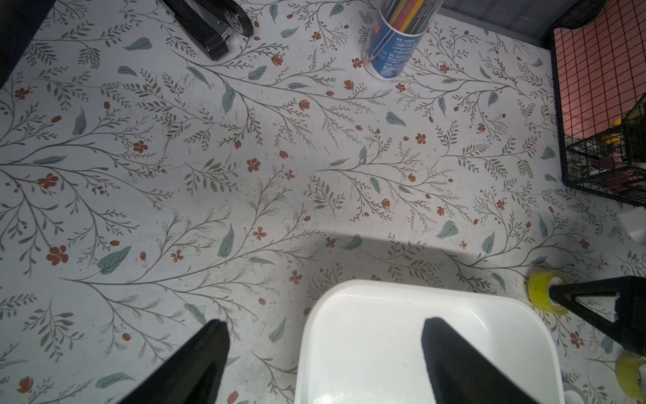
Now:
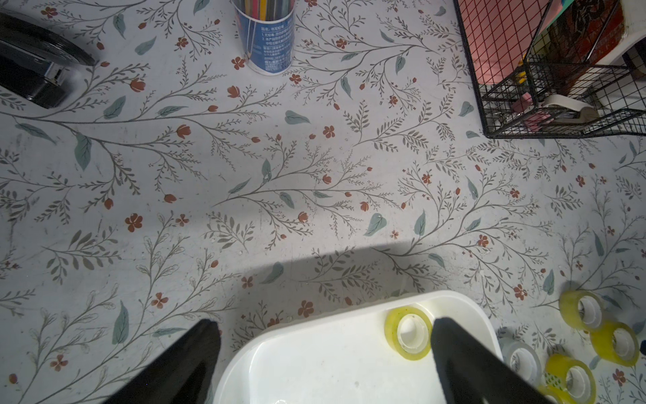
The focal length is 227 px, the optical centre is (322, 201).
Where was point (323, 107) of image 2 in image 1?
[419, 117]
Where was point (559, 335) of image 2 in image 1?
[610, 396]
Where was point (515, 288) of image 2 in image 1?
[571, 334]
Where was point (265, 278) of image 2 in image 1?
[345, 245]
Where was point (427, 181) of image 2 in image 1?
[501, 207]
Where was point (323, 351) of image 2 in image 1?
[383, 324]
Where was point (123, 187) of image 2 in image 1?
[251, 135]
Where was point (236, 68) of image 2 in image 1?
[354, 66]
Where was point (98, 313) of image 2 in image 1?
[212, 227]
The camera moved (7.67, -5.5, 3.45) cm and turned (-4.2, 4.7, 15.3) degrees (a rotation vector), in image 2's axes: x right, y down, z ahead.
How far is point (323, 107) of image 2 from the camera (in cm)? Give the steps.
In image 1: (419, 117)
Lens distortion: small, but non-square pixels can throw off triangulation
Estimated depth: about 30.1 cm
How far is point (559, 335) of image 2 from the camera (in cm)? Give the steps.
In image 1: (610, 396)
Lens distortion: small, but non-square pixels can throw off triangulation
Estimated depth: about 29.2 cm
